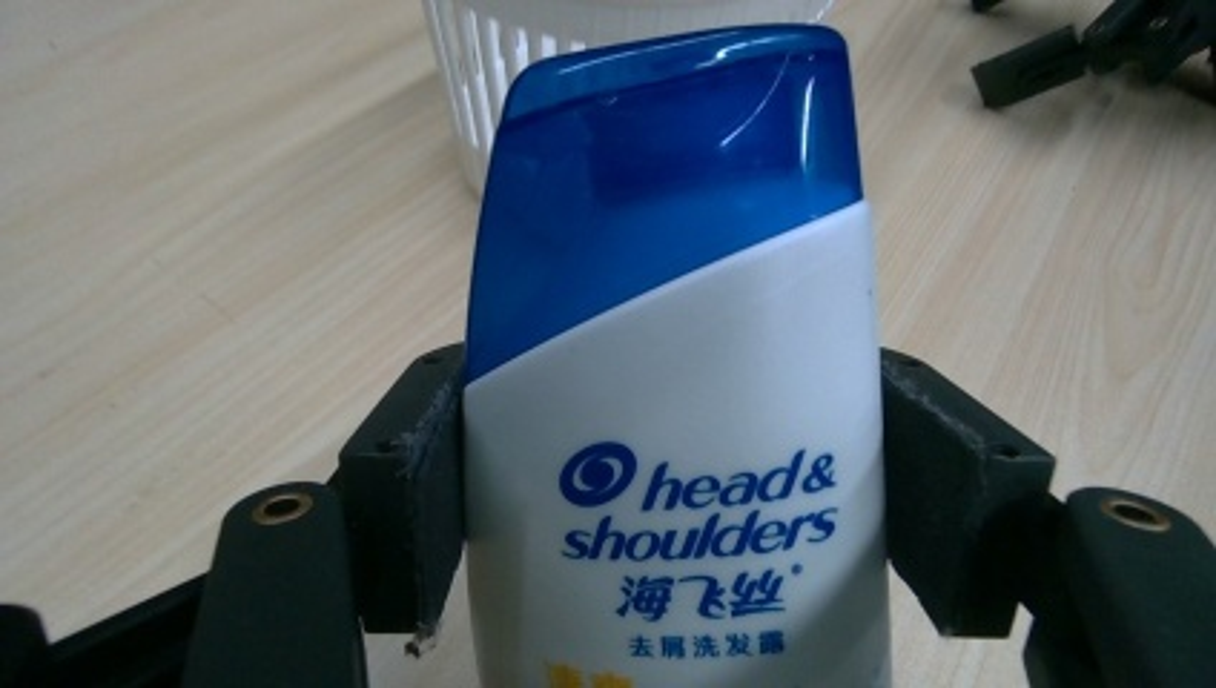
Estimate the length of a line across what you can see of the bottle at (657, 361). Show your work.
Real size ≈ 5.1 cm
Edge pixels: (470, 368), (877, 354)
Size in pixels = √((877 - 470)² + (368 - 354)²) = 407 px
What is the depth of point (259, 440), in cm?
18.5
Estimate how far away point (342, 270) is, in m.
0.22
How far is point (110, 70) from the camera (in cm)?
27.6
